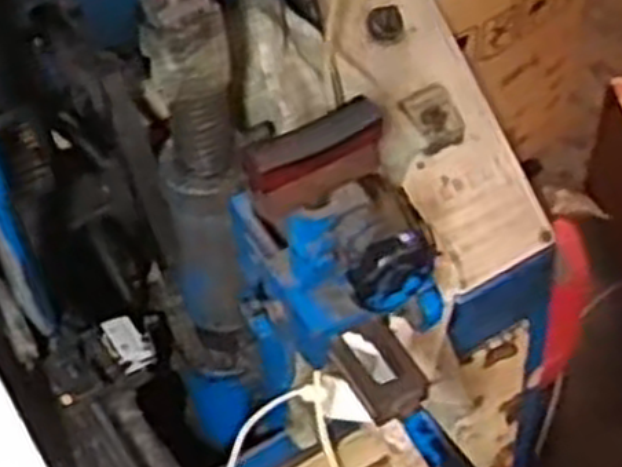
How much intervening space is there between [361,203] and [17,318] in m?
0.461

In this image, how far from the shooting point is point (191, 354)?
1.017 metres

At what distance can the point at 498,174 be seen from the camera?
1.069m

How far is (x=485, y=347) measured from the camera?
1095 mm

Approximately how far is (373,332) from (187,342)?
1.113 feet

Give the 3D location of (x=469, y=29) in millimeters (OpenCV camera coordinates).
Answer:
(197, -251, 1320)

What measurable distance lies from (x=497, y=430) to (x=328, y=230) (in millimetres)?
619

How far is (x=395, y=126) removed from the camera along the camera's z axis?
1026 millimetres

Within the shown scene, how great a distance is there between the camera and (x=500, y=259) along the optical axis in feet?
3.490

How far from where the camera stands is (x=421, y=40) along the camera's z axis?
3.484 ft

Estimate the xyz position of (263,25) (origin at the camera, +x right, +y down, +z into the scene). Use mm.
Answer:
(-40, -178, 929)

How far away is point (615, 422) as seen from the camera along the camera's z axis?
5.285 ft

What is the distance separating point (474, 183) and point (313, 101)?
0.652 feet

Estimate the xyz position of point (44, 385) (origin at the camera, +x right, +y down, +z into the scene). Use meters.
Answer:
(-0.248, 0.142, 1.034)

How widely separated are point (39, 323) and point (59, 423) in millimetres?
96

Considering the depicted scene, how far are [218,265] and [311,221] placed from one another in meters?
0.249

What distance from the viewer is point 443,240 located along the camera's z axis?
103.6 centimetres

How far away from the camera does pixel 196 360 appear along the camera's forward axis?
3.338ft
